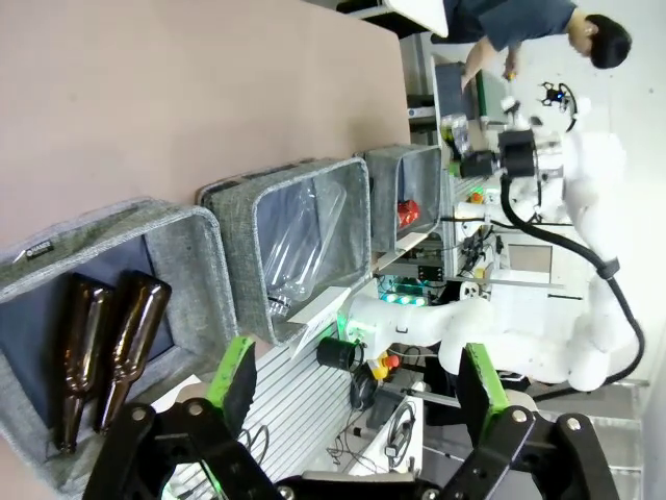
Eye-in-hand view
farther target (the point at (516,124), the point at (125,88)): point at (516,124)
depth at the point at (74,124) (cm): 32.4
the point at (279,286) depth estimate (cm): 62.6
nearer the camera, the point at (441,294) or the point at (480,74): point at (480,74)
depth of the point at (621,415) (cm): 263.4
